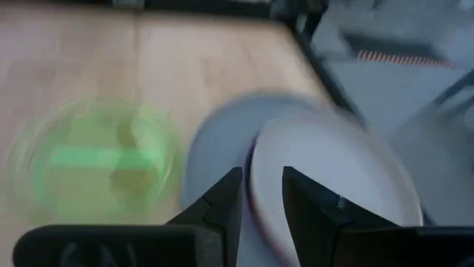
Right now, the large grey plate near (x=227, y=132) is 18.8 cm from the gripper tips.
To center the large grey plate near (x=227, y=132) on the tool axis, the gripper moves 2.3 cm to the left and 4.4 cm down.
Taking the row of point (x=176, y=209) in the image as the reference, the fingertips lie above it.
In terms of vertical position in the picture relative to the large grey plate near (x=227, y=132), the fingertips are further down.
